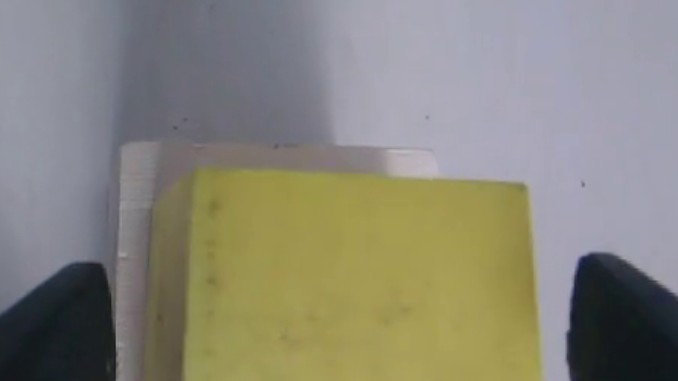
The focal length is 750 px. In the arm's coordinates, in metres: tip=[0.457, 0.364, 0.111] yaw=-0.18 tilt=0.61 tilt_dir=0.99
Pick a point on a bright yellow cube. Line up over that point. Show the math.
Bright yellow cube: pixel (343, 334)
Where the gripper would land: (342, 316)
Gap right in the picture ≈ 0.001 m
Gap up in the picture ≈ -0.003 m
Picture right, in the arm's axes = (cos(yaw), sin(yaw)) = (cos(-0.18), sin(-0.18)) = (0.984, -0.179)
Picture up, in the arm's axes = (-sin(yaw), cos(yaw)) = (0.179, 0.984)
Move = gap right × picture right + gap up × picture up = 0.001 × (0.984, -0.179) + (-0.003) × (0.179, 0.984) = (0.000, -0.003) m
Target = tip + move = (0.457, 0.364) + (0.000, -0.003) = (0.457, 0.361) m
Length of the move = √(0.000² + (-0.003)²) = 0.003 m
Lined up already (within 0.02 m)? 0.003 < 0.02, so yes
